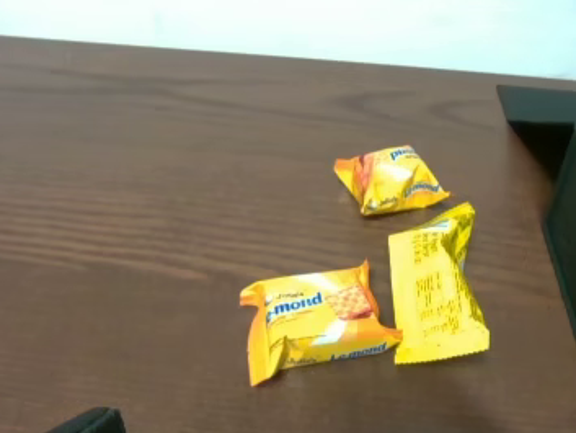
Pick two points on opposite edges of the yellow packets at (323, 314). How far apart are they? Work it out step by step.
Actual span ≈ 6.9 cm
Opposite edges: (249, 335), (375, 301)
Span in pixels = √((375 − 249)² + (335 − 301)²) = 131 px
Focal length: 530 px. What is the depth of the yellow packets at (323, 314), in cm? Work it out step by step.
Distance = focal length × actual span / span in pixels = 530 × 6.9 / 131 = 27.9 cm
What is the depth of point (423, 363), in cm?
29.0
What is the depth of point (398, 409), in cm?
26.8
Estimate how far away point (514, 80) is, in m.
0.584
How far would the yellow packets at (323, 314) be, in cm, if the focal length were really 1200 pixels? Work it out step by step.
Distance = focal length × actual span / span in pixels = 1200 × 6.9 / 131 = 63.2 cm
